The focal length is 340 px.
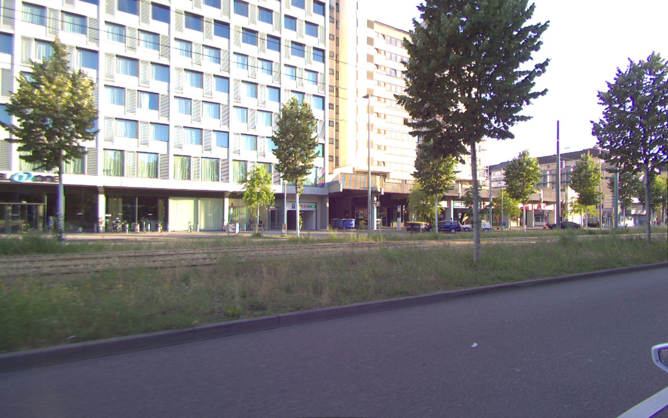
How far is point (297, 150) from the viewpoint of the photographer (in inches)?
681

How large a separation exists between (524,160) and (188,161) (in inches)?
1224

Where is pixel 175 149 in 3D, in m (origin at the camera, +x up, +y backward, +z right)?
(5.89, -34.03, -15.97)

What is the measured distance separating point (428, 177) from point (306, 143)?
30.3ft

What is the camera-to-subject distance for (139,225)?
3432 centimetres

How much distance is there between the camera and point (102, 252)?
432 inches

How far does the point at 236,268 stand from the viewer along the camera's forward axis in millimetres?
7665

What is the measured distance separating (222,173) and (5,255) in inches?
1050

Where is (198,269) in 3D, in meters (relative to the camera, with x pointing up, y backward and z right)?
(-1.14, -7.03, -2.83)

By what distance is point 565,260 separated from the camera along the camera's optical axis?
356 inches

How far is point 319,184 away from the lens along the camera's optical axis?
1658 inches

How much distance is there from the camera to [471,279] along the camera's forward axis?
6.82 m

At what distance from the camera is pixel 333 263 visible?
333 inches

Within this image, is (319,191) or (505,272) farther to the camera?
(319,191)

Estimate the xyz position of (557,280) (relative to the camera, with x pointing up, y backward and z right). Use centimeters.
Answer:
(-143, -742, 478)

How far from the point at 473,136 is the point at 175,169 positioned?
1291 inches

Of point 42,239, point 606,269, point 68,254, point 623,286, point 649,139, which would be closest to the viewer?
point 623,286

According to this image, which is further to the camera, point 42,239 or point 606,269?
point 42,239

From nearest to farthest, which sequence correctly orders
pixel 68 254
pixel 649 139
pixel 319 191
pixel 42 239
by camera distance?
pixel 68 254, pixel 42 239, pixel 649 139, pixel 319 191

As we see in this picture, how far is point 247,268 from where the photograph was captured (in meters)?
7.77

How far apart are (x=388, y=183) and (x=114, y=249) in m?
37.3

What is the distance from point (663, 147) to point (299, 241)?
48.3 feet

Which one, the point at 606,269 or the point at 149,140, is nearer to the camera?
the point at 606,269
